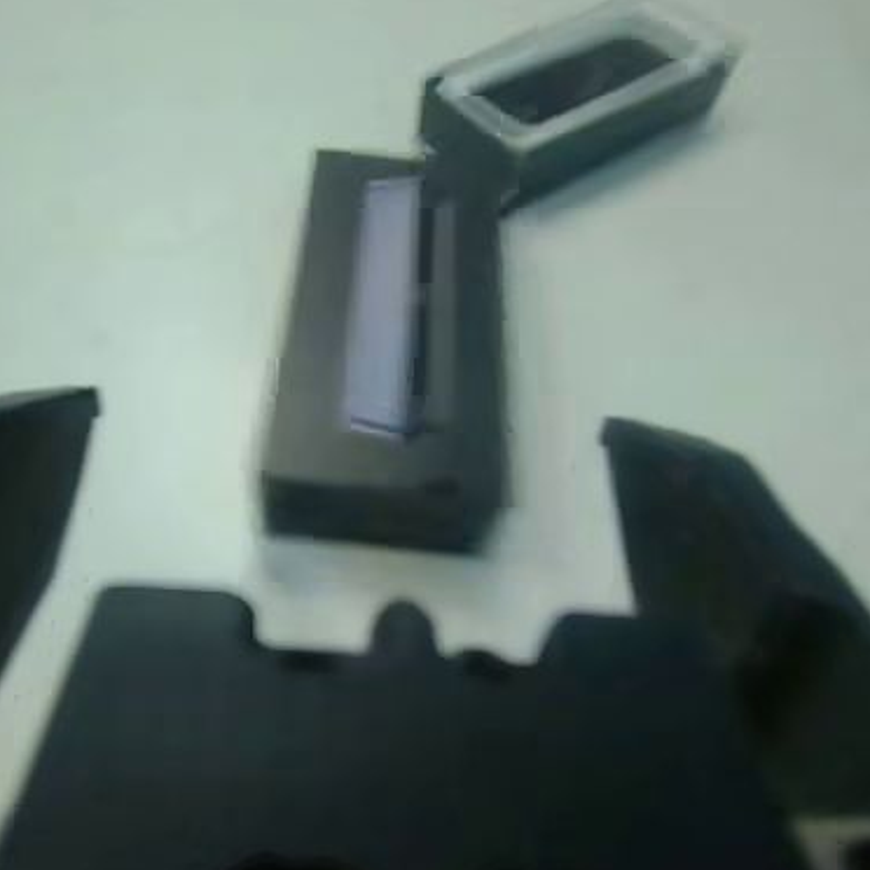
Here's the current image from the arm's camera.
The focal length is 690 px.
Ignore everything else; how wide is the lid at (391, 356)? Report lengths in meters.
0.050
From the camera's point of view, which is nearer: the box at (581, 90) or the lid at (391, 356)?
lid
